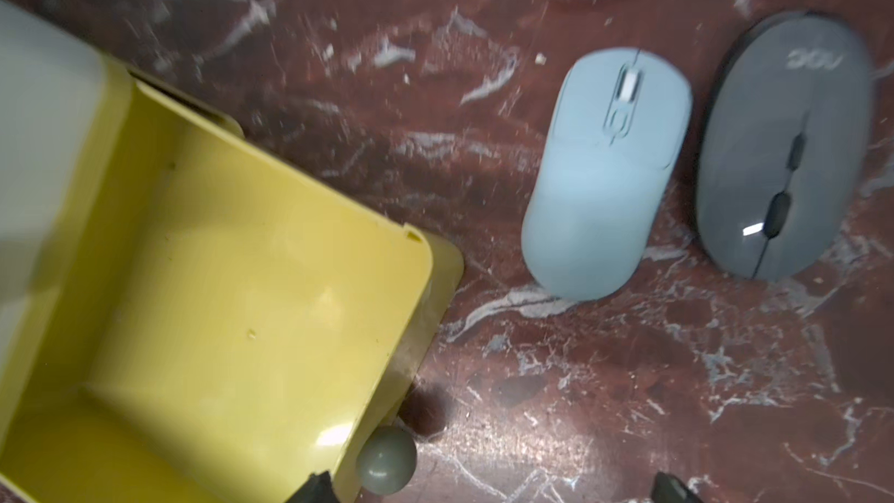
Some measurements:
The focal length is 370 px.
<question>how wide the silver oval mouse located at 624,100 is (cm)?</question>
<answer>It measures about 5.4 centimetres.</answer>
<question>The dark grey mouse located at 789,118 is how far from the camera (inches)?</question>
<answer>5.8 inches from the camera.</answer>
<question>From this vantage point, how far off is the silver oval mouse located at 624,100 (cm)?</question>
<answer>Estimated at 16.0 centimetres.</answer>
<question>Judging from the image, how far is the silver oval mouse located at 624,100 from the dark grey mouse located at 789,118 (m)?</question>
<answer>Estimated: 0.064 metres.</answer>
